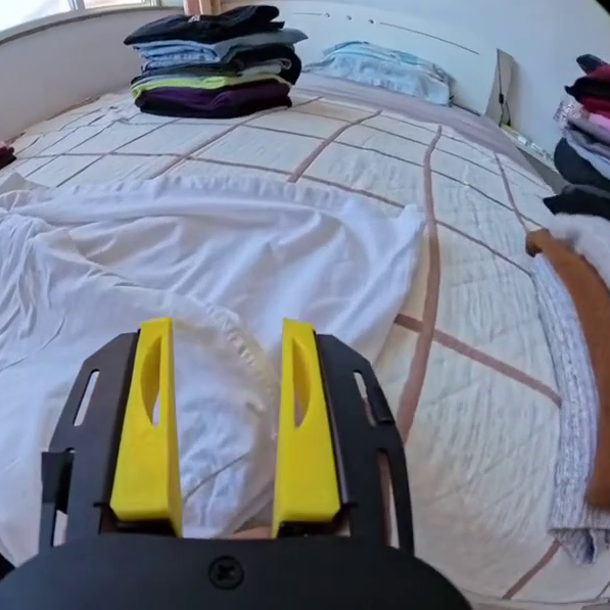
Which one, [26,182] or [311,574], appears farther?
[26,182]

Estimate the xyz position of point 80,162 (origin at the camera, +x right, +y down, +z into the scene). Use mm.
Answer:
(-411, -306, 416)

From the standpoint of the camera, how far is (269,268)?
245 mm

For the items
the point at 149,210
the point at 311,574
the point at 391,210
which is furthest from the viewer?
the point at 391,210

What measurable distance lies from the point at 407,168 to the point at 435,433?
445mm

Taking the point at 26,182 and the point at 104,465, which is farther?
the point at 26,182

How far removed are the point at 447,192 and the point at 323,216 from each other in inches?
11.03

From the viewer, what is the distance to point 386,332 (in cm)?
22.1

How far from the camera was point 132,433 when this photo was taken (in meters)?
0.059

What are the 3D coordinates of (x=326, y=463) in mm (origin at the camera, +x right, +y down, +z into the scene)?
(7, 39, 65)

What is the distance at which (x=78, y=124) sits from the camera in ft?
2.150

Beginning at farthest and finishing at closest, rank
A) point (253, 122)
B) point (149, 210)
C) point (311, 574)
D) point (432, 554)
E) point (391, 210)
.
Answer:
1. point (253, 122)
2. point (391, 210)
3. point (149, 210)
4. point (432, 554)
5. point (311, 574)

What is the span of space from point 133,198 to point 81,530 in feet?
1.157

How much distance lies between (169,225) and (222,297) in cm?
10.6

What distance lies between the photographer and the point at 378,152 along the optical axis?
0.504 meters

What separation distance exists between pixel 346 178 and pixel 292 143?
15.2 cm

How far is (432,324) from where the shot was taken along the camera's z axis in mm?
239

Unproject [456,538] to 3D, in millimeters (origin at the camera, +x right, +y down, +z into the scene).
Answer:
(123, 157, 152)

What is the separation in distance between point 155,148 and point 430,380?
54.8 centimetres

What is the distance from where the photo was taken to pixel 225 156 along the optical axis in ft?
1.368

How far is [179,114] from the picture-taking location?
1.987 feet

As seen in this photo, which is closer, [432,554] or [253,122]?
[432,554]

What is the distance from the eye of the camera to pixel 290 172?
392mm
